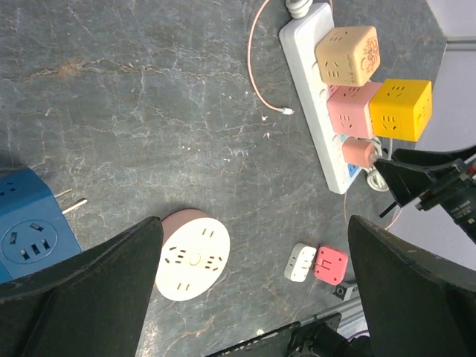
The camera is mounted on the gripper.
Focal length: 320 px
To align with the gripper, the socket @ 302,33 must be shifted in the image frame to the left.
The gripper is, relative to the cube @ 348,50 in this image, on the left.
